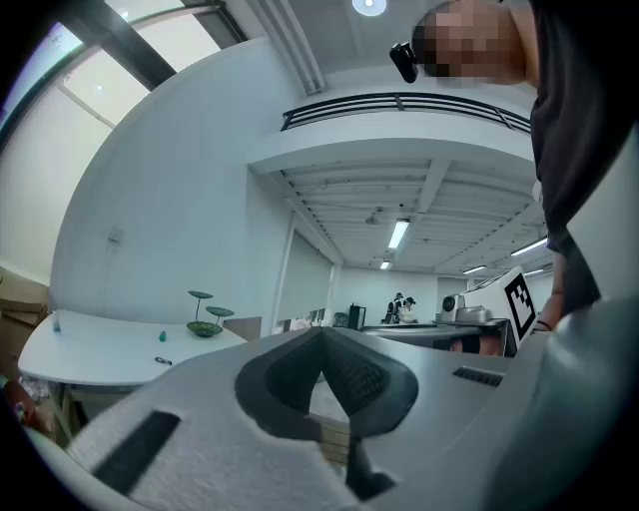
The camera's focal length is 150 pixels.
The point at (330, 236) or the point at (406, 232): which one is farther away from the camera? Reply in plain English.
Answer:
Farther: the point at (330, 236)
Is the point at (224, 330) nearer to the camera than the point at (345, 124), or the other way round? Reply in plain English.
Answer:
It's the point at (224, 330).
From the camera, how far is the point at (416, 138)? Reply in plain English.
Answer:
Somewhere near 88.6 centimetres.
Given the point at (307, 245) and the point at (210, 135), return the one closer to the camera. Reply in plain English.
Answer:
The point at (210, 135) is nearer the lens.
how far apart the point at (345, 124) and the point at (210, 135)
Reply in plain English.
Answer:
Estimated: 126.1 centimetres.
